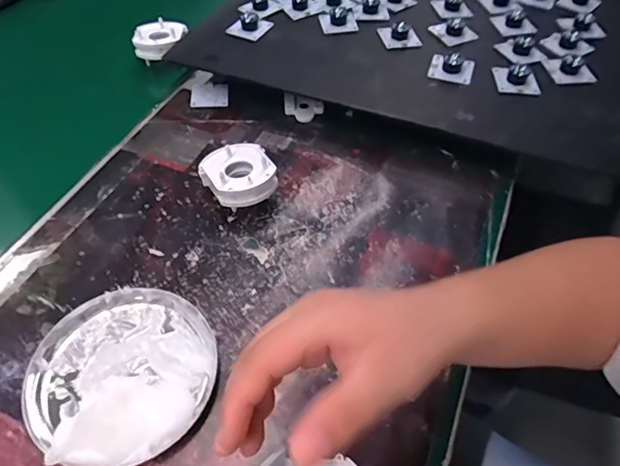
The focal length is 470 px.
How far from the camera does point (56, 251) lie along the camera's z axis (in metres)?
0.402

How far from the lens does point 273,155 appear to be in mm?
488

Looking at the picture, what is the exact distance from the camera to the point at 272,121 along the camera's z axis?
1.728 feet

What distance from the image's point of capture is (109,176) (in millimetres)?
466

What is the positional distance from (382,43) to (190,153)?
0.854ft

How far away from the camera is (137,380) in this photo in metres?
0.319

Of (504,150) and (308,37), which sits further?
(308,37)

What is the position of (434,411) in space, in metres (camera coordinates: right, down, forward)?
(0.086, 0.123, 0.327)

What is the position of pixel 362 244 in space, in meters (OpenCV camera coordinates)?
(0.046, 0.010, 0.417)

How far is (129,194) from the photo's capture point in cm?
45.0

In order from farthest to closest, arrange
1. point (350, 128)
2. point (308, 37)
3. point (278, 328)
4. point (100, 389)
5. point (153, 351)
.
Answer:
point (308, 37)
point (350, 128)
point (153, 351)
point (100, 389)
point (278, 328)

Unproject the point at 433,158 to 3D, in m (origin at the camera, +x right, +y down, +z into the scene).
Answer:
(0.128, -0.077, 0.490)

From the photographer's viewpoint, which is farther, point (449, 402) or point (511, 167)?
point (511, 167)

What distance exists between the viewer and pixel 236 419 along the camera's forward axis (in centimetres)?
20.0

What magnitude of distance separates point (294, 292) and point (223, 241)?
0.083 metres

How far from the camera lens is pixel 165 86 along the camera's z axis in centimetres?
61.0

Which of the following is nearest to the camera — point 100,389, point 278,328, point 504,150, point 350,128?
point 278,328

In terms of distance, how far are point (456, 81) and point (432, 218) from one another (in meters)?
0.169

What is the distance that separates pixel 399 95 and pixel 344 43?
0.119 m

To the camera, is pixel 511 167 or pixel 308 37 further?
pixel 308 37

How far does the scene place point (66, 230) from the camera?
41.9 cm

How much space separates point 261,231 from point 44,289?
18.5cm

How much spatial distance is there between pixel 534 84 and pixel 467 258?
0.221m
